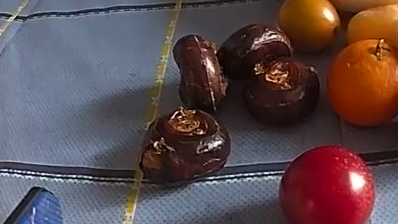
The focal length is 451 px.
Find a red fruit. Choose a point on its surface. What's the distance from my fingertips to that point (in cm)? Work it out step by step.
Where the fingertips would meet: pixel (243, 184), depth ≈ 13.1 cm
Red fruit: pixel (326, 193), depth ≈ 16.3 cm
Forward = object depth − fingertip depth = 16.3 − 13.1 = 3.2 cm
Right of the fingertips ≈ 3.1 cm
Down from the fingertips ≈ 1.3 cm
Total distance = √(forward² + right² + down²) = √(3.2² + 3.1² + 1.3²) = 4.6 cm
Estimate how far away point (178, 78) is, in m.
0.278
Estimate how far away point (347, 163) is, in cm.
16.9
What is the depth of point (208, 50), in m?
0.238
